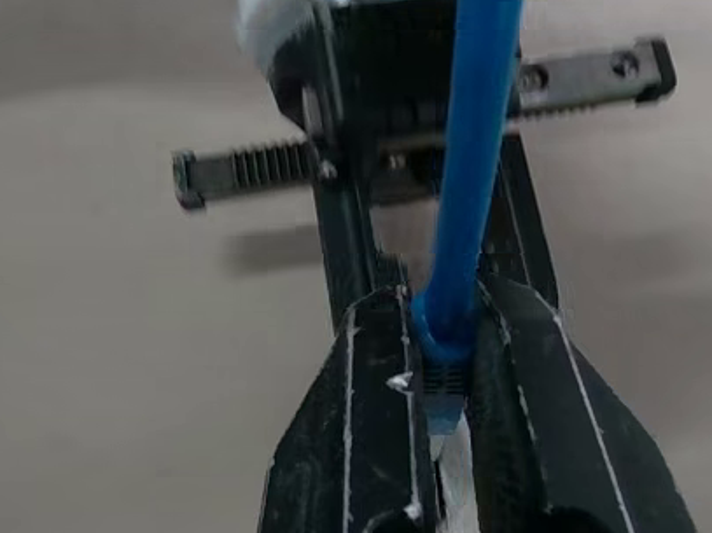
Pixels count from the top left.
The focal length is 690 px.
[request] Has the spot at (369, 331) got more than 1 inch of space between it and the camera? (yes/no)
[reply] yes
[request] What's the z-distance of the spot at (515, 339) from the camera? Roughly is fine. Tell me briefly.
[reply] Looks like 3 inches.
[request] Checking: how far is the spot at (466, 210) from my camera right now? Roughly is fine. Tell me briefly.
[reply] 3 inches.
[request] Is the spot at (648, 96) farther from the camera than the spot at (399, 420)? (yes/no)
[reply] yes
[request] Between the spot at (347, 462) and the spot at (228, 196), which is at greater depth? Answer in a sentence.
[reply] The spot at (228, 196) is the farther one.
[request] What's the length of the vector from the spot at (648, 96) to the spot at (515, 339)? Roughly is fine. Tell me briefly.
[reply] 4 inches
